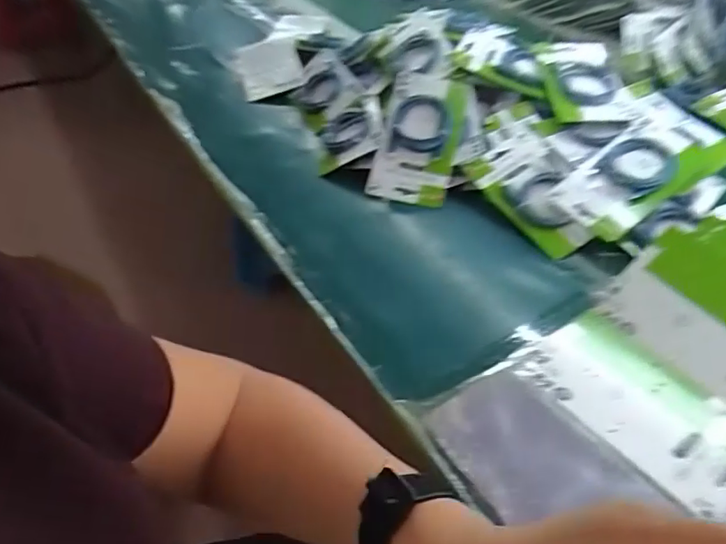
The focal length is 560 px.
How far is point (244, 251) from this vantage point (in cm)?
224.3

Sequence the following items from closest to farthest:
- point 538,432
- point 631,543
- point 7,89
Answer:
point 631,543, point 538,432, point 7,89

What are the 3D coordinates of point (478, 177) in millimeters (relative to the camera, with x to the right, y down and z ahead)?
(149, -120, 710)

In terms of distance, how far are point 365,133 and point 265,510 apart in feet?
1.845

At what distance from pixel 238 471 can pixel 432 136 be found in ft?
1.694

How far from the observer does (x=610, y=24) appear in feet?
3.808

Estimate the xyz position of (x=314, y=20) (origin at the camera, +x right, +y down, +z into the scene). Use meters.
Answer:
(-0.098, -0.520, 1.180)

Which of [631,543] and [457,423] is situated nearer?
[631,543]

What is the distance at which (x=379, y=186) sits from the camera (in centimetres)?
73.9

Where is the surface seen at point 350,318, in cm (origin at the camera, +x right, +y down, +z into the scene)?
(-1.2, 4.8, 57.1)

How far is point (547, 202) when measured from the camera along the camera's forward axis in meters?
0.663

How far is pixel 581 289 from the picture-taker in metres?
0.595

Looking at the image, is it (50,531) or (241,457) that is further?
(241,457)

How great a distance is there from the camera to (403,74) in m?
0.781

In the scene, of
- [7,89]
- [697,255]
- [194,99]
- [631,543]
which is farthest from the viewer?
[7,89]

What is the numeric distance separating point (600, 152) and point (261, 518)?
580mm

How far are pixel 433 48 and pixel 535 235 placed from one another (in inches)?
13.77

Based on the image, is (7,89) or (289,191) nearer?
(289,191)

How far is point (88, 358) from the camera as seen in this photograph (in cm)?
28.6

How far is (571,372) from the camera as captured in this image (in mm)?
507

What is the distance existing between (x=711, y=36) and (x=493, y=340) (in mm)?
808

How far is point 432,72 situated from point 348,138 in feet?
0.480

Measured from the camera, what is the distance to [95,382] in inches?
11.45
